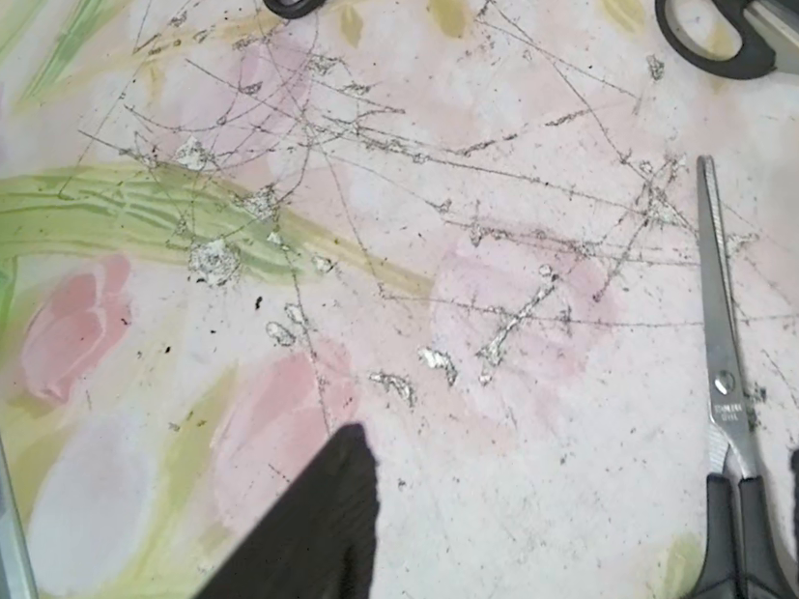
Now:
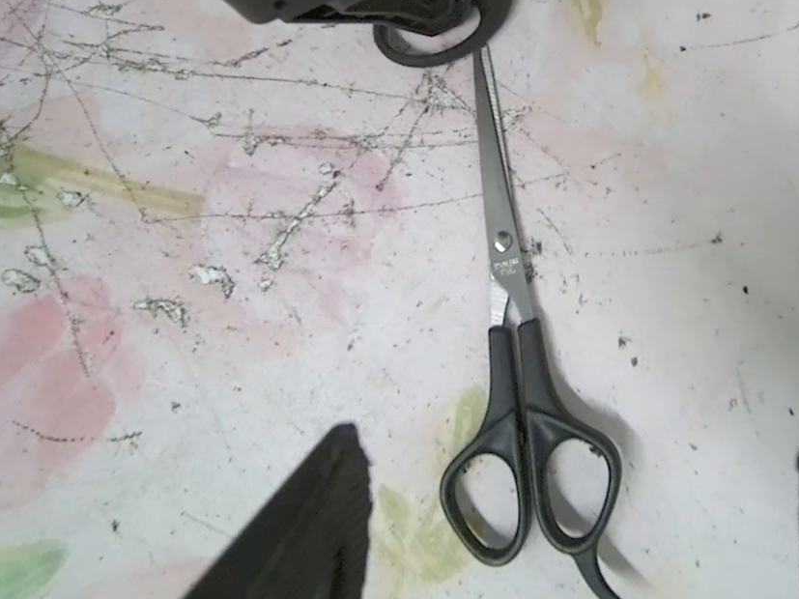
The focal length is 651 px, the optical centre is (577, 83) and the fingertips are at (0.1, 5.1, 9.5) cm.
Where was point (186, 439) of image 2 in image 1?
[410, 518]
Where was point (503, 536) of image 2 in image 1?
out of view
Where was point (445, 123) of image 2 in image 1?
[665, 240]
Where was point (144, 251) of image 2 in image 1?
[380, 325]
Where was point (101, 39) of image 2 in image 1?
[353, 117]
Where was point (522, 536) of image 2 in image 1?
out of view
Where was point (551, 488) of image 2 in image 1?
out of view
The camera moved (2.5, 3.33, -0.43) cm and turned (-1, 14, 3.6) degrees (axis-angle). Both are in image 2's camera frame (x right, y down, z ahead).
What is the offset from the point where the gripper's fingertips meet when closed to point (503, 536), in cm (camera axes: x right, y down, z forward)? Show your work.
In image 1: out of view, so can't triangulate
Estimated depth ≈ 19.5 cm
Right of the camera ≈ -2.2 cm
Down from the camera ≈ 12.7 cm
Offset = (right, down, depth) − fingertips = (-2.2, 12.7, 19.5) − (0.1, 5.1, 9.5) = (-2.3, 7.6, 10.0) cm
If I closed now, would that point be between the fingertips? no
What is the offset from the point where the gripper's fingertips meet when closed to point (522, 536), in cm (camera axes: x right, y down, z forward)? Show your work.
In image 1: out of view, so can't triangulate
Estimated depth ≈ 18.8 cm
Right of the camera ≈ -1.6 cm
Down from the camera ≈ 12.2 cm
Offset = (right, down, depth) − fingertips = (-1.6, 12.2, 18.8) − (0.1, 5.1, 9.5) = (-1.7, 7.1, 9.3) cm
If I closed now, would that point be between the fingertips? no
